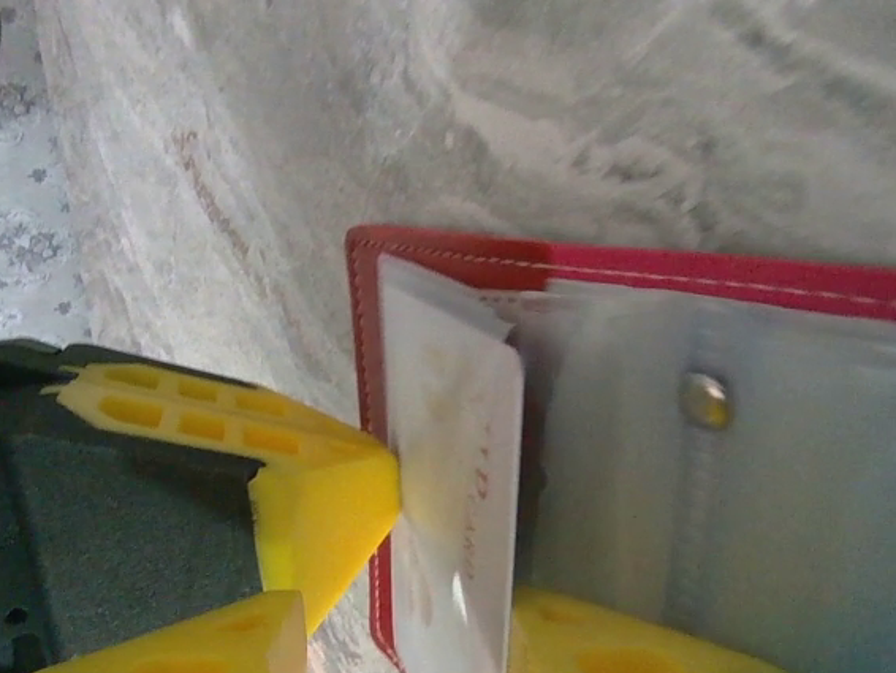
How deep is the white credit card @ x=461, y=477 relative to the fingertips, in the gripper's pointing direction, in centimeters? about 0.8 centimeters
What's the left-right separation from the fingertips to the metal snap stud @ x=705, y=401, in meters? 0.034 meters to the right
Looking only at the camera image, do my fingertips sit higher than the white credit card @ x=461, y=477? no
